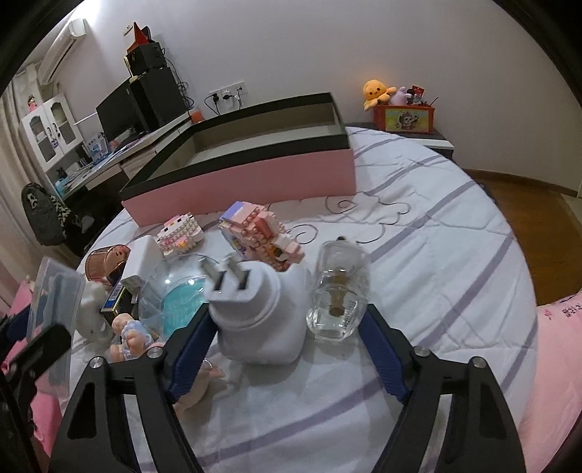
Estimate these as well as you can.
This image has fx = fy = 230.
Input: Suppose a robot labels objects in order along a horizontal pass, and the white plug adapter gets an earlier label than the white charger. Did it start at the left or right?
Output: right
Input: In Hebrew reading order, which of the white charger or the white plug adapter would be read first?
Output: the white plug adapter
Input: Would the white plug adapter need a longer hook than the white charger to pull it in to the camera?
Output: no
